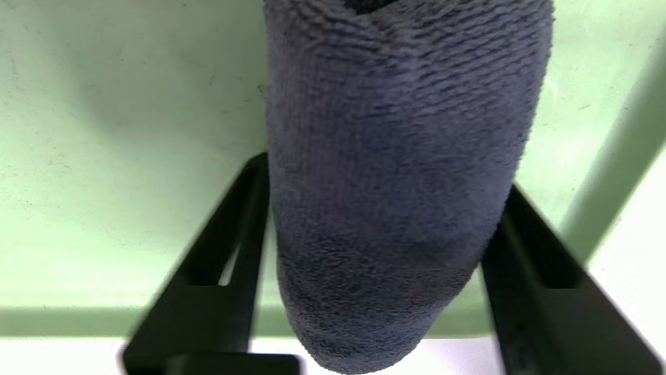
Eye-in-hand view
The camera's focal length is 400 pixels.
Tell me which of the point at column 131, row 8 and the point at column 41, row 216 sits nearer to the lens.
The point at column 131, row 8 sits closer.
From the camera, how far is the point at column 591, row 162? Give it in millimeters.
I'd say 124 mm.
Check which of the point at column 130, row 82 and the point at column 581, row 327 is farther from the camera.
The point at column 130, row 82 is the farther one.
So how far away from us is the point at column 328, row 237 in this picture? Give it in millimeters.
Around 85 mm.
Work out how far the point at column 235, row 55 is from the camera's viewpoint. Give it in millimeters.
The camera is 102 mm from the point at column 235, row 55.
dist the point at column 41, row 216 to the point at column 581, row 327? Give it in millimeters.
roughly 168 mm
